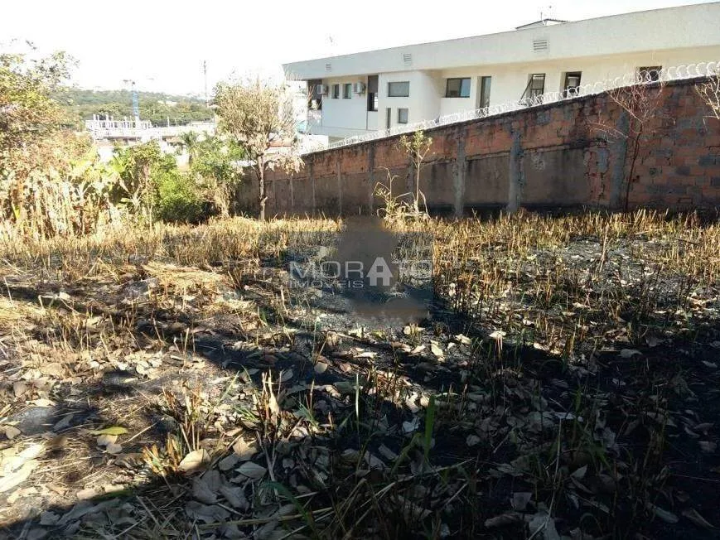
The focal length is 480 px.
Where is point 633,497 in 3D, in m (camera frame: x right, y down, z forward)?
(0.99, 0.83, 1.74)

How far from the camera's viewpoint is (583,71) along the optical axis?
1777 centimetres

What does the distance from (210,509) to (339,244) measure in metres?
4.01

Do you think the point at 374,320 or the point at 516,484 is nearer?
the point at 516,484

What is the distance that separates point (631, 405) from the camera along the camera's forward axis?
92.4 inches

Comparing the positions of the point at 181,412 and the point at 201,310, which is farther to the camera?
the point at 201,310

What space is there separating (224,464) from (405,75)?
25.0 m

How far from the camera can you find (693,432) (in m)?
2.15

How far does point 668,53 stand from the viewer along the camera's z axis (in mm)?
15070

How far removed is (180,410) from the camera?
2.31m

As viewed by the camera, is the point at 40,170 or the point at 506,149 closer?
the point at 40,170

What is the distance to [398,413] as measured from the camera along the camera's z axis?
91.9 inches

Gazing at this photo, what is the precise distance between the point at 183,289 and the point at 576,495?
10.4ft

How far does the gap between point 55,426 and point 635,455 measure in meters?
2.58

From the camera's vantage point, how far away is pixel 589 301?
3672 mm

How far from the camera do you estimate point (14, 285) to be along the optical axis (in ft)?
13.5

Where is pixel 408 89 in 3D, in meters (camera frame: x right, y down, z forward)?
(2.48, -9.20, 24.31)

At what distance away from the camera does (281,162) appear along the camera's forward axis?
13947 mm

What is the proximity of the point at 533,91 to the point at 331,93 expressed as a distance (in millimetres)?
15190

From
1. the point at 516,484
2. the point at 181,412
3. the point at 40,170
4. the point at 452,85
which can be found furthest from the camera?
the point at 452,85

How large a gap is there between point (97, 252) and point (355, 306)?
342cm

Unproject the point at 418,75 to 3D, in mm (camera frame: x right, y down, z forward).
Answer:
(2903, -9596, 23638)

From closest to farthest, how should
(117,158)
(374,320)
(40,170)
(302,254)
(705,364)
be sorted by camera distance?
(705,364), (374,320), (302,254), (40,170), (117,158)
